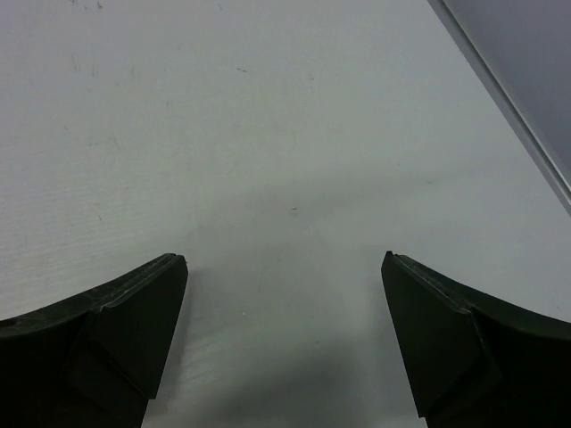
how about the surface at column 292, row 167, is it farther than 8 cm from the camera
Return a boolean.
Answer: true
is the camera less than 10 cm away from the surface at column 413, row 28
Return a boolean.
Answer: false
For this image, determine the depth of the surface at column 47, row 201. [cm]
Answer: 16.9 cm
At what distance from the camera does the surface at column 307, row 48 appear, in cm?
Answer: 24.7 cm
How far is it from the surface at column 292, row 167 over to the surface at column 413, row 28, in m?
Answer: 0.176 m
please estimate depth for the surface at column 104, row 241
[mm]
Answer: 166 mm
